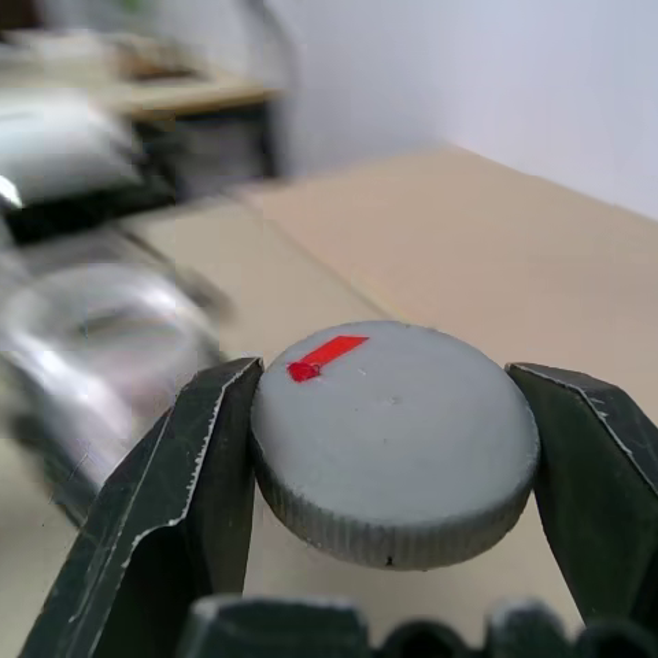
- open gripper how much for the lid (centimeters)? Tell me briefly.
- The lid measures 4.5 cm across.
